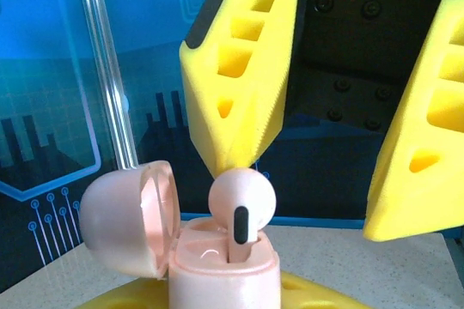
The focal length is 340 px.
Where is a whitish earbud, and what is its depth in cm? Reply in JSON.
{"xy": [241, 196], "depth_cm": 7.3}
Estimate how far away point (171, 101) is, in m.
0.790
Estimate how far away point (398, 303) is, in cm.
42.0
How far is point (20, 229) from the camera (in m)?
0.627
